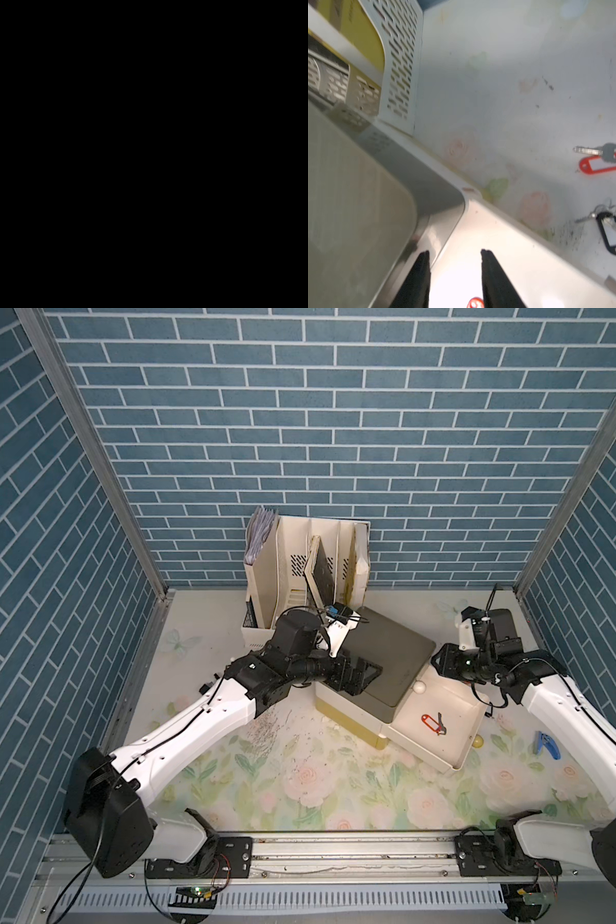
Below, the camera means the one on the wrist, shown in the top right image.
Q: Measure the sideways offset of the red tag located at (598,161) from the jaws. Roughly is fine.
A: Right: 20 cm.
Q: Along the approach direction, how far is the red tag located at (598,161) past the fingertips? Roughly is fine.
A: 15 cm.
